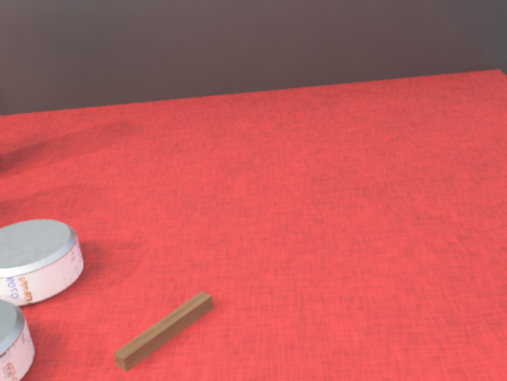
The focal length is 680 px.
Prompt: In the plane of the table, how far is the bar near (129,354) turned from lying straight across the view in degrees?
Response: 50 degrees

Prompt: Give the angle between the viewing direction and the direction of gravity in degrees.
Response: 64 degrees

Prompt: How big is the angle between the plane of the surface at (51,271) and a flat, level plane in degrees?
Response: 90 degrees

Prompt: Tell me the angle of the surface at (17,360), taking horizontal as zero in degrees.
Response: 90 degrees

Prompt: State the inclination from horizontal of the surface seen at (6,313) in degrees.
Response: 0 degrees

